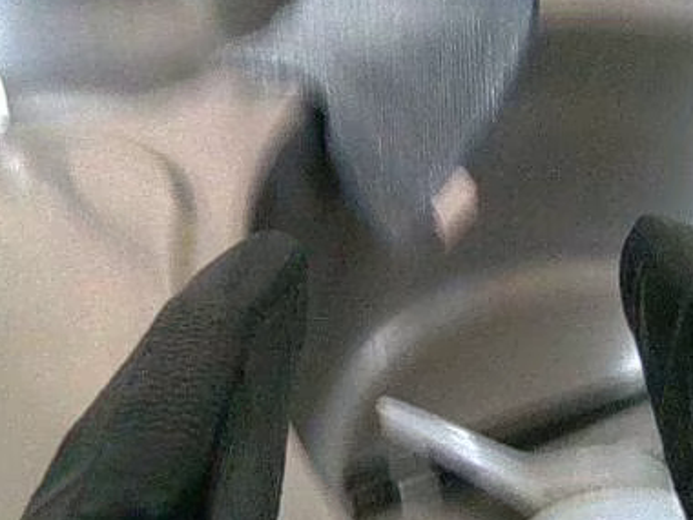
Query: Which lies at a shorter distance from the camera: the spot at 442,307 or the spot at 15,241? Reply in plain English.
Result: The spot at 15,241 is in front.
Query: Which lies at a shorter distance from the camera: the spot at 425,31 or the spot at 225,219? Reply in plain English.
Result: The spot at 225,219 is in front.
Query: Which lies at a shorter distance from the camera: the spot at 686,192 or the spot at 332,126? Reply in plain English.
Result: The spot at 332,126 is in front.
